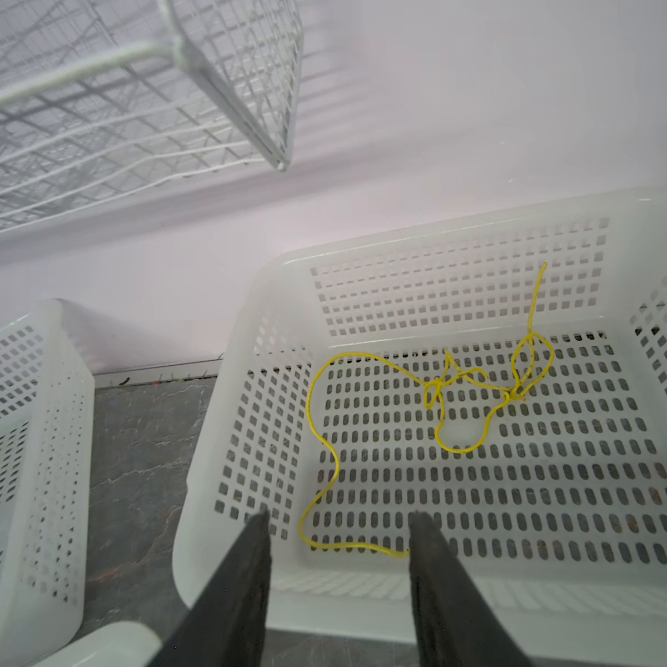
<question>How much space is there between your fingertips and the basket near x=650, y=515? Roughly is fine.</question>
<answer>10 in</answer>
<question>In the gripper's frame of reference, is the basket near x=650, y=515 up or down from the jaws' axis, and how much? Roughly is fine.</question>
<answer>5 in down</answer>
